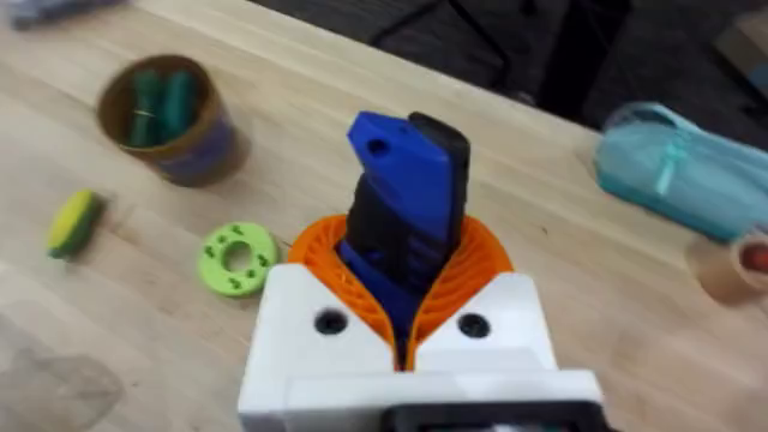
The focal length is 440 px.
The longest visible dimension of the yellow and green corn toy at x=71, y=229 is 90 mm.
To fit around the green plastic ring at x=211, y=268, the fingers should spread 94 mm.
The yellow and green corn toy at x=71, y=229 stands 35 mm high.
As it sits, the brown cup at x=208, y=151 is 120 mm tall.
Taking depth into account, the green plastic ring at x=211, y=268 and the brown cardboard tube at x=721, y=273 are 569 mm apart.
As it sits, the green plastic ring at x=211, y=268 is 21 mm tall.
